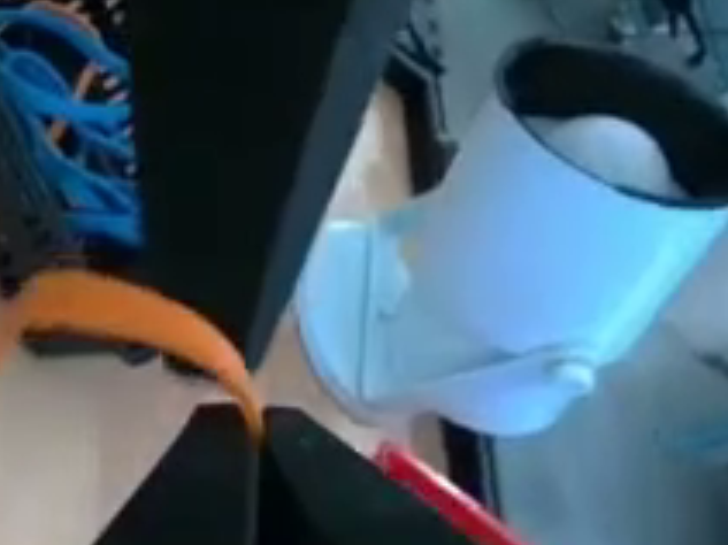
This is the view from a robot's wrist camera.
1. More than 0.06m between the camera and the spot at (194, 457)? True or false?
true
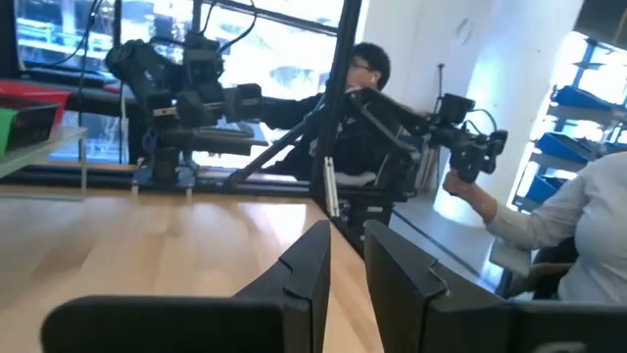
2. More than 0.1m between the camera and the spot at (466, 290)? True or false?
false
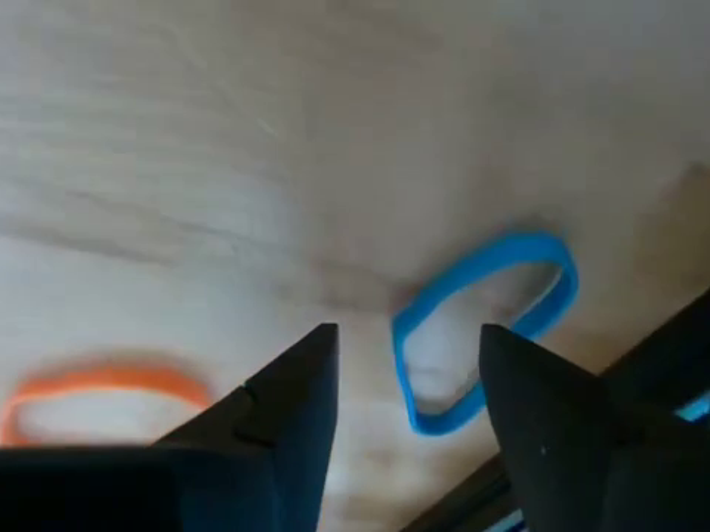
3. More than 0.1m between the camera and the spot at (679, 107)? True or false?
false
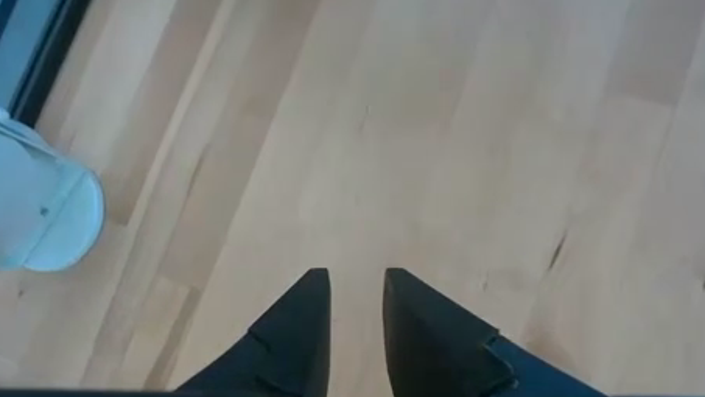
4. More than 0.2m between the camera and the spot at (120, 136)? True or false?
true
